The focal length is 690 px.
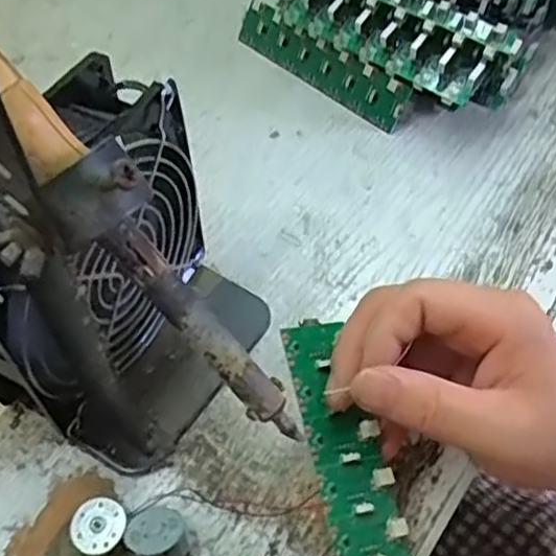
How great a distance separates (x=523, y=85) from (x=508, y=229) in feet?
0.399

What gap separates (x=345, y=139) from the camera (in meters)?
0.433

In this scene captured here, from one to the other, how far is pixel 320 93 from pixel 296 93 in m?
0.016

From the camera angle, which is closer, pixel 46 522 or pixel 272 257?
pixel 46 522

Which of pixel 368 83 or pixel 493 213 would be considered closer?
pixel 493 213

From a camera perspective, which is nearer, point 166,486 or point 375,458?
point 375,458

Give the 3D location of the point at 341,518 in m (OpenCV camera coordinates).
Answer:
(0.024, 0.091, 0.258)

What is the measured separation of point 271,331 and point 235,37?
24.7 cm

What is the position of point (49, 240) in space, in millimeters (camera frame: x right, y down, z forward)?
(-63, -10, 191)

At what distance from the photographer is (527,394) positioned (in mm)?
248

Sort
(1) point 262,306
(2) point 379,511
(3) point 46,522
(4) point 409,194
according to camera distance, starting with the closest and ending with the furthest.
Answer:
(2) point 379,511, (3) point 46,522, (1) point 262,306, (4) point 409,194

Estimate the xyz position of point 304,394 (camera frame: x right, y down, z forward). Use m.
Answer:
(0.011, 0.047, 0.275)

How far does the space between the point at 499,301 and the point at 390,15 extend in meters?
0.236

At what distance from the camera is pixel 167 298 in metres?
0.214

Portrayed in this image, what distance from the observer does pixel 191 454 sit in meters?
0.310

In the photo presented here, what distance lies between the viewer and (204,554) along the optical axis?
0.286m

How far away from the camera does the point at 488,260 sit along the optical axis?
368mm

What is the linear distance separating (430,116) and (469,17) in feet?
0.210

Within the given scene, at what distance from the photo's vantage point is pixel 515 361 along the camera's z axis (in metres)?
0.252

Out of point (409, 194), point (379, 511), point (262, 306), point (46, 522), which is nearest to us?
point (379, 511)

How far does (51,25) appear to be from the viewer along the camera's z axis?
49.9 cm

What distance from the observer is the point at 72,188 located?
188mm

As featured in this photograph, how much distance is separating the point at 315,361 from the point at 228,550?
8.8cm
